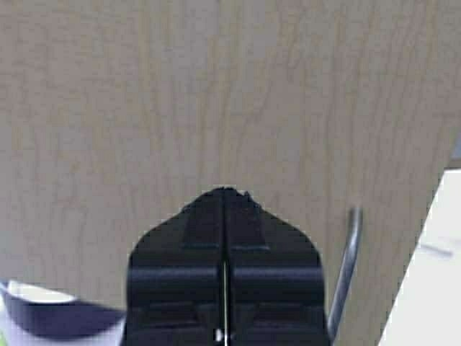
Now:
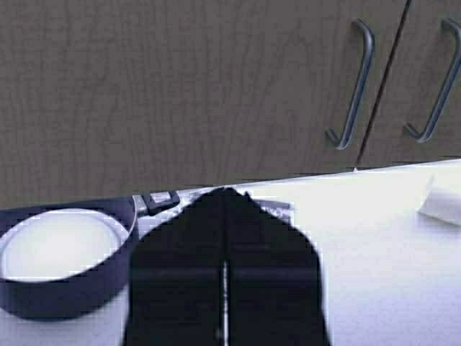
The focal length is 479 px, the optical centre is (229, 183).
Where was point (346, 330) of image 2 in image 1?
out of view
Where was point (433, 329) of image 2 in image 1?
out of view
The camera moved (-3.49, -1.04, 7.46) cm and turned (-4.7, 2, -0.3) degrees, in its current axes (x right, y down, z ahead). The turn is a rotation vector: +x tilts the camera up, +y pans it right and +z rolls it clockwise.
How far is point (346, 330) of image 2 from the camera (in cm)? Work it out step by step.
In image 1: out of view, so can't triangulate
Depth by eye ≈ 68.1 cm
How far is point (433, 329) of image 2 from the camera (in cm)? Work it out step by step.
In image 1: out of view, so can't triangulate
Depth by eye ≈ 69.0 cm
